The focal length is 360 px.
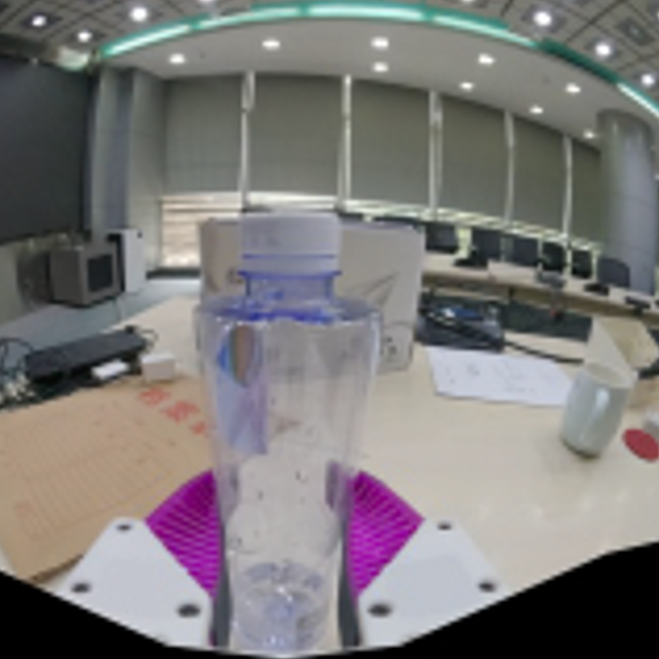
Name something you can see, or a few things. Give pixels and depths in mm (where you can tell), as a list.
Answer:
- brown cardboard sheet (68,473): 260 mm
- clear plastic water bottle (281,373)
- light-coloured table (527,473): 340 mm

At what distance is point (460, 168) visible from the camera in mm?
4953

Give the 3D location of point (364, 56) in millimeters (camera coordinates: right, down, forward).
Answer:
(554, -3337, 3522)

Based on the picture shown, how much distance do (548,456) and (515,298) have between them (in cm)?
163.6

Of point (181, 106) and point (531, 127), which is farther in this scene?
point (531, 127)

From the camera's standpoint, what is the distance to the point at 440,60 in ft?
10.886

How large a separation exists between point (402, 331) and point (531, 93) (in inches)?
203.82

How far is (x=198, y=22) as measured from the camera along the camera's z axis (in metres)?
2.619

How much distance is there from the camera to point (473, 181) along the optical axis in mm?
5025

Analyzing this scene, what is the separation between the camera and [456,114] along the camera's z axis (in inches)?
183.50

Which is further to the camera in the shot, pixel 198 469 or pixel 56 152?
pixel 56 152

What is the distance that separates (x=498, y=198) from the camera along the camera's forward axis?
512.9cm

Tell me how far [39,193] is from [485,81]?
218.47 inches

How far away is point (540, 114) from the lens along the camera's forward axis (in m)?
4.272

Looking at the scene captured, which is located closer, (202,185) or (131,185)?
(131,185)

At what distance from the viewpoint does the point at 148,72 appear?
3487 mm

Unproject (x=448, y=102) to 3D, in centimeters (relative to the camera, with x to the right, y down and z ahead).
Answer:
(194.8, -346.2, 459.2)

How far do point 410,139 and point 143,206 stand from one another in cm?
389.8
